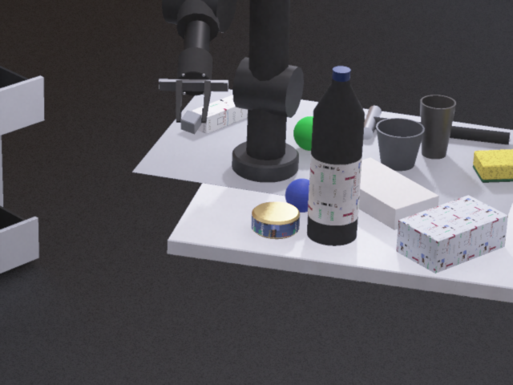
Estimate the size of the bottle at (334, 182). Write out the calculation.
Actual size ~ 31.7 cm
Endpoints: (331, 245), (341, 67)
Size in the image = sqrt((341 - 331)**2 + (245 - 67)**2) = 178 px
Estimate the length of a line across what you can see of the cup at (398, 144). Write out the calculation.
Actual size ~ 7.6 cm
Endpoints: (378, 144), (419, 144)
Size in the image = 419 - 378 = 41 px
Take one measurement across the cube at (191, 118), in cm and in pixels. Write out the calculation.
Actual size ~ 3.3 cm
Endpoints: (187, 131), (194, 112)
Size in the image = sqrt((194 - 187)**2 + (131 - 112)**2) = 20 px
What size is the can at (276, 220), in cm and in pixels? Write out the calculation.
Actual size ~ 8.4 cm
Endpoints: (251, 220), (299, 220)
Size in the image = 299 - 251 = 48 px
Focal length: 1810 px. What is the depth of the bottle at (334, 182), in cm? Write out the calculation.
Depth = focal length * actual size / size in the image = 1810 * 31.7 / 178 = 322.3 cm
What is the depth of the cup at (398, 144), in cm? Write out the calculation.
Depth = focal length * actual size / size in the image = 1810 * 7.6 / 41 = 335.5 cm
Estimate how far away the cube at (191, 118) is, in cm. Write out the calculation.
Depth = focal length * actual size / size in the image = 1810 * 3.3 / 20 = 298.6 cm
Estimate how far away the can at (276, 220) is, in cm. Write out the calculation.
Depth = focal length * actual size / size in the image = 1810 * 8.4 / 48 = 316.8 cm
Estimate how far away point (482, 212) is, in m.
3.13
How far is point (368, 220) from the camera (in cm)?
323.2
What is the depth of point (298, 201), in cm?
321.5
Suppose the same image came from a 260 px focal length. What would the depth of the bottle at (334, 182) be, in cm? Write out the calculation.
Depth = focal length * actual size / size in the image = 260 * 31.7 / 178 = 46.3 cm
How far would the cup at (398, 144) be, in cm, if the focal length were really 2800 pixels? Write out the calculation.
Depth = focal length * actual size / size in the image = 2800 * 7.6 / 41 = 519.0 cm
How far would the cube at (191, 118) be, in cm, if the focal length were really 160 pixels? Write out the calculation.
Depth = focal length * actual size / size in the image = 160 * 3.3 / 20 = 26.4 cm
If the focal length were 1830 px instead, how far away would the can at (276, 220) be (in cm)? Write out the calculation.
Depth = focal length * actual size / size in the image = 1830 * 8.4 / 48 = 320.2 cm
